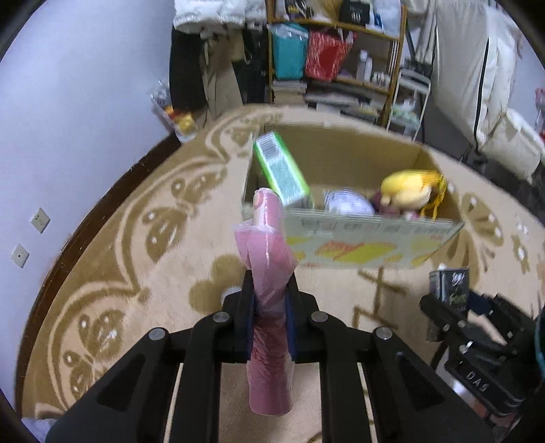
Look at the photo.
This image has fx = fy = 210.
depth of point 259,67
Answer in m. 0.983
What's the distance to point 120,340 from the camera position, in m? 0.176
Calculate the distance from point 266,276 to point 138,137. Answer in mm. 1235
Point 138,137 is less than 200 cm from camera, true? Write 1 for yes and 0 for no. 1
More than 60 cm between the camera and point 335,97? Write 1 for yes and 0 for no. 1
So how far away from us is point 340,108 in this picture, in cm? 102.8
